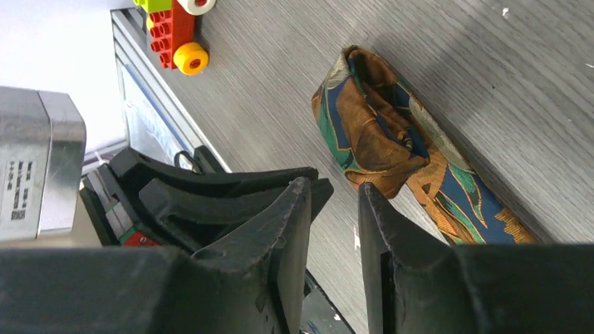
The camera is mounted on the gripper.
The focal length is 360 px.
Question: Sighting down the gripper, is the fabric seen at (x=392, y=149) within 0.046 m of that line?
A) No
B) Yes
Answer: B

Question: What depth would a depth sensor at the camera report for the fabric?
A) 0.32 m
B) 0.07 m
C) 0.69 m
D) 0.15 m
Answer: D

